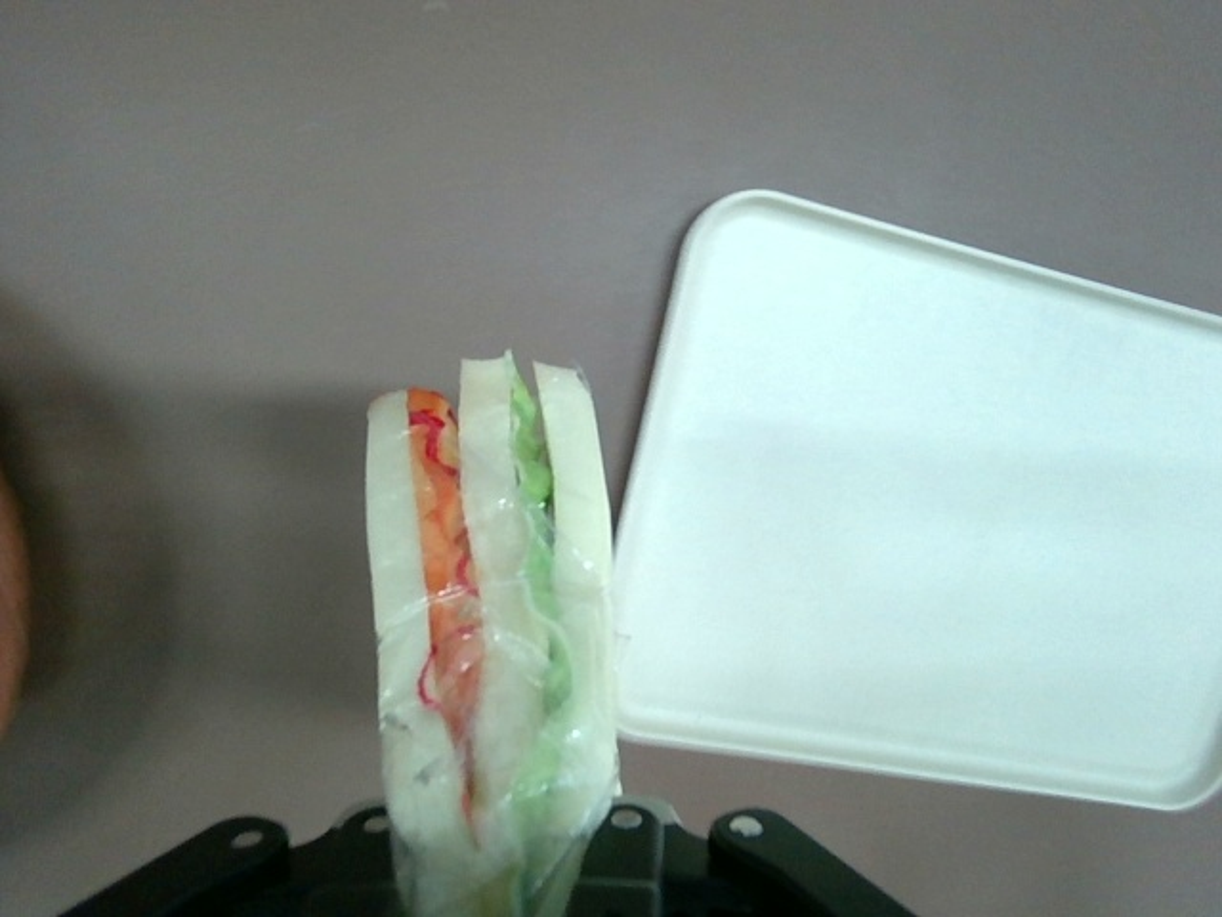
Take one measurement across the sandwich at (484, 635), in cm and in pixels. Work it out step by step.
Real size ~ 3.8 cm
Edge pixels: (378, 639), (609, 631)
Size in the image = sqrt((609 - 378)**2 + (639 - 631)**2) = 231 px
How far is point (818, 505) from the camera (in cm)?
35.7
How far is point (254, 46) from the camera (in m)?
0.298
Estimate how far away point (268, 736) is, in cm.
34.3
